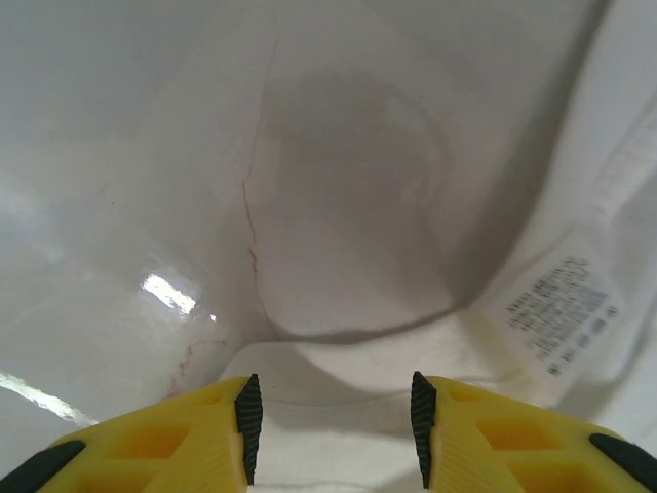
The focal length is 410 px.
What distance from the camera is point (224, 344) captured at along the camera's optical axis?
0.373 feet

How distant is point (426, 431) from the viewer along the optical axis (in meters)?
0.082

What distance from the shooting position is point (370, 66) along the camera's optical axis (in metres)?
0.093

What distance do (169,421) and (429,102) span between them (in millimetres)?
87

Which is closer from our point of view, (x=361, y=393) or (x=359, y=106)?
(x=359, y=106)

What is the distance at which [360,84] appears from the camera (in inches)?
3.73

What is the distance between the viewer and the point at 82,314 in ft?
0.361

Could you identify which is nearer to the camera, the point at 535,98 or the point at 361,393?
the point at 535,98

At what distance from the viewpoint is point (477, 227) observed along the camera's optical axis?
10.5cm

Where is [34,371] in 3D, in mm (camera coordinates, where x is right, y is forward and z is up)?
(-85, 115, -36)

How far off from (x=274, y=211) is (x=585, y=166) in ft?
0.260

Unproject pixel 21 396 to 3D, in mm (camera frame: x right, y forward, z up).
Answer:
(-90, 117, -44)

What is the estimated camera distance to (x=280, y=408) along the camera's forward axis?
12.0cm

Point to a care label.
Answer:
(559, 308)

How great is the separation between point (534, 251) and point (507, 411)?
51 millimetres

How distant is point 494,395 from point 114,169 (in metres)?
0.100

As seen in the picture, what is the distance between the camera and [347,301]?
4.35 inches
